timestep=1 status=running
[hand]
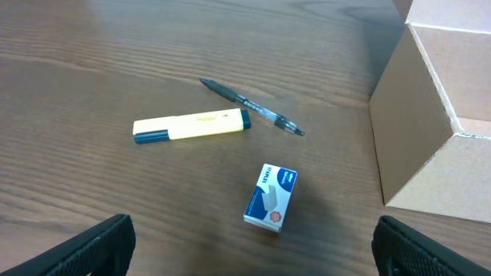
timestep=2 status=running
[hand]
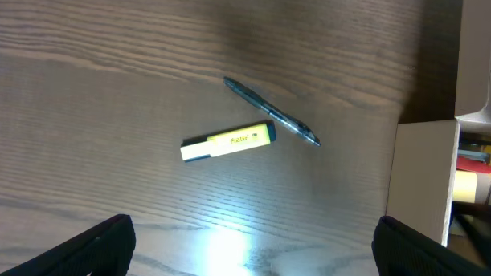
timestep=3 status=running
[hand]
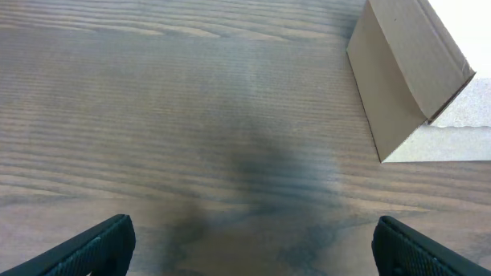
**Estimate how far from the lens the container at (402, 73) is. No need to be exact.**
17 centimetres

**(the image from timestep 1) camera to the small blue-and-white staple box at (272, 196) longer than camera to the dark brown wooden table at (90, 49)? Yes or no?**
no

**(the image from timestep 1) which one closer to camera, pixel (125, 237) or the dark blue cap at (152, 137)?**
pixel (125, 237)

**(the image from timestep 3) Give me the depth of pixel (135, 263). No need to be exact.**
17 centimetres

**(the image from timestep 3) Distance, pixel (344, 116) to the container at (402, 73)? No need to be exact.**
7 centimetres

